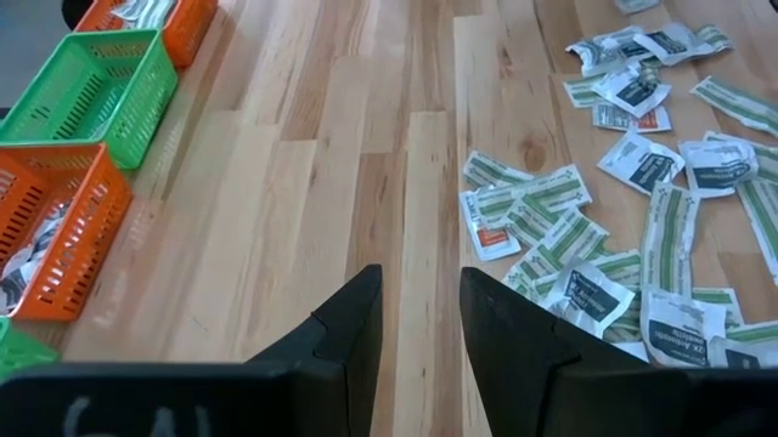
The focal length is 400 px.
What is the projected distance from the fingertips to the white packet at x=641, y=163 along the approach direction in centimeters? Number only.
Answer: 21.8
Should the jaws be shifted right to match up with the orange basket at x=63, y=174? Return a boolean.
Answer: False
Along the gripper's pointing direction, would the orange basket at x=63, y=174 lie beyond a 60 cm advance? Return a boolean.
Answer: False
Left or right: which way must the jaws travel to line up with the white packet at x=641, y=163?
Answer: right
